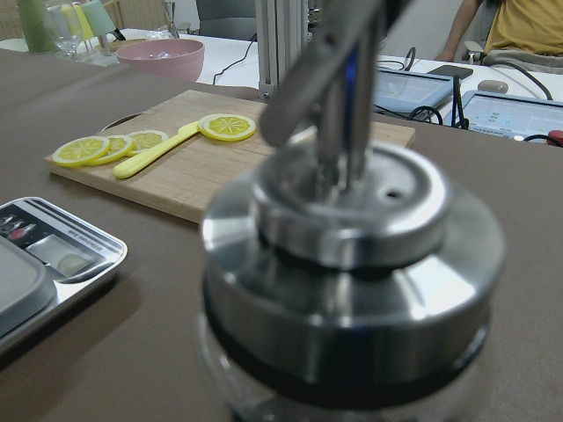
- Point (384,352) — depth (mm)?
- It's 150 mm away.
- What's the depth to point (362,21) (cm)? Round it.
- I'd estimate 13 cm.
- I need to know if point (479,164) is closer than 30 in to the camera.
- Yes
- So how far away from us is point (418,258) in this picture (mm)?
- About 159 mm.
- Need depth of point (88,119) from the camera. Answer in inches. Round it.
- 22 in or so.
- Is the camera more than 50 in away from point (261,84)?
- No
